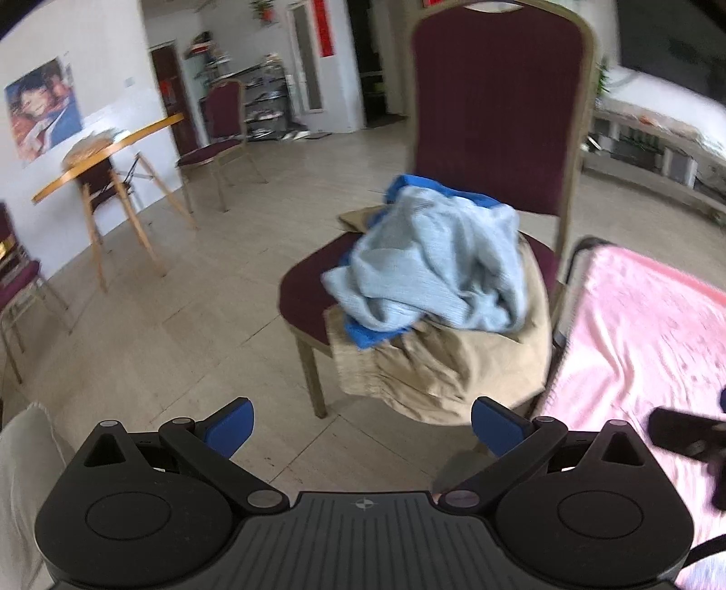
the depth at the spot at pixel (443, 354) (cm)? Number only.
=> 34.3
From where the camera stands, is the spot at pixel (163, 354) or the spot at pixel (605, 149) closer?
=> spot at pixel (163, 354)
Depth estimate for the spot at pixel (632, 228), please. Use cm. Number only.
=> 129.3
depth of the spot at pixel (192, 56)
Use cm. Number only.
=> 333.9
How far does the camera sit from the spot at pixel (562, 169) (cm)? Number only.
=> 46.3
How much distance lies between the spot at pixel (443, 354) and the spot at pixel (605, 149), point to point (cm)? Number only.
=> 234.2
